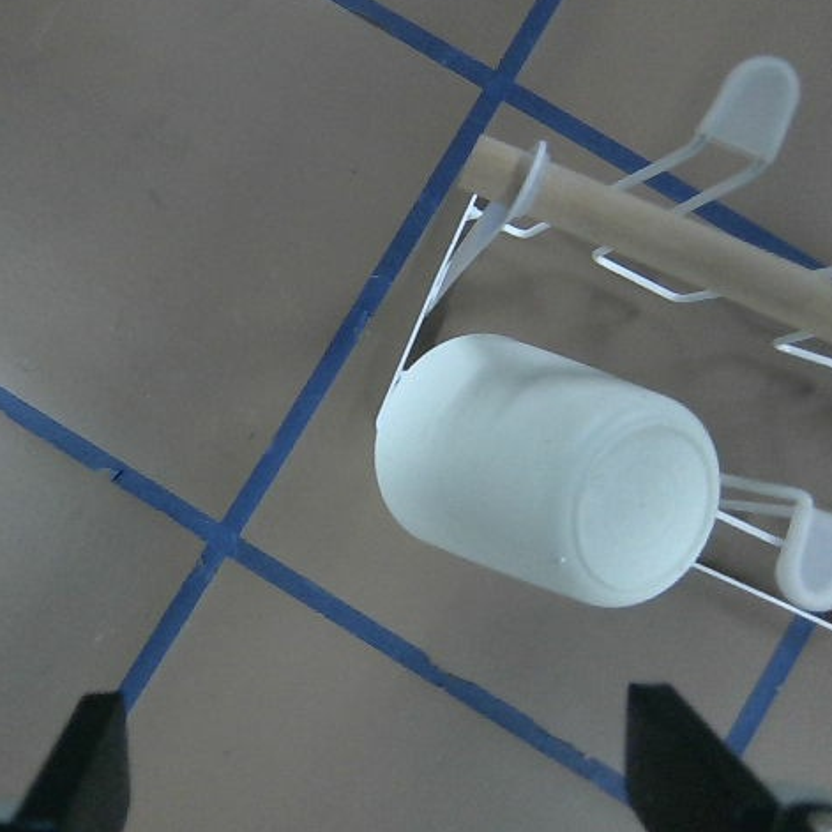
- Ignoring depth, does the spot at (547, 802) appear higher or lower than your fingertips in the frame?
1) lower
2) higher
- 1
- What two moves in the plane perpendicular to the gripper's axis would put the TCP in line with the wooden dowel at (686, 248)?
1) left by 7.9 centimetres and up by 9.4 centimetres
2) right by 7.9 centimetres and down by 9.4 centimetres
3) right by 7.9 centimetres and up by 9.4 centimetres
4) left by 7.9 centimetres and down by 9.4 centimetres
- 3
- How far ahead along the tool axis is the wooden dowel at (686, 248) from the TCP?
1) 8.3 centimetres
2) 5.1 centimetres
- 2
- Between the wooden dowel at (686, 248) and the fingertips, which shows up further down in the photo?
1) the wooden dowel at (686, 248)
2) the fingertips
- 2
